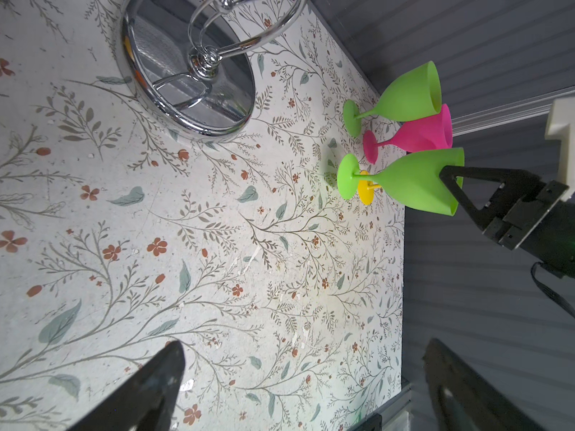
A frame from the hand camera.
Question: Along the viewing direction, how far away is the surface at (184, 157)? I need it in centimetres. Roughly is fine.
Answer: 27

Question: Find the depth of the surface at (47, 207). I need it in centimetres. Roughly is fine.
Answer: 20

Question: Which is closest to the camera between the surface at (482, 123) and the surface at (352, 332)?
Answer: surface at (352, 332)

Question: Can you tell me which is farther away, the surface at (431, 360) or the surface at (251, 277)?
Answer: surface at (251, 277)

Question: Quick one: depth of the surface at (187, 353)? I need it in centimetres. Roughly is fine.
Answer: 26

